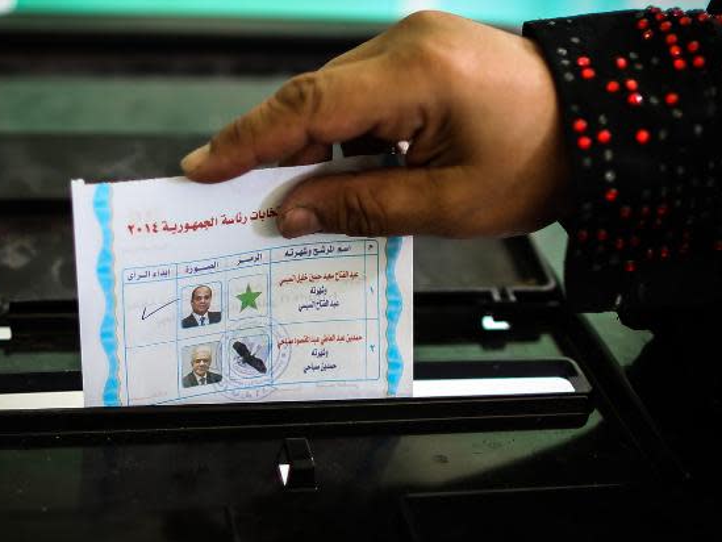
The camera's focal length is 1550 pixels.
Depth of the ballot paper from the viewer, in cm?

59.1

real length of the ballot paper, in cm?

13.0

What's the distance to the ballot box slot from the camera position, in cm?

64.1

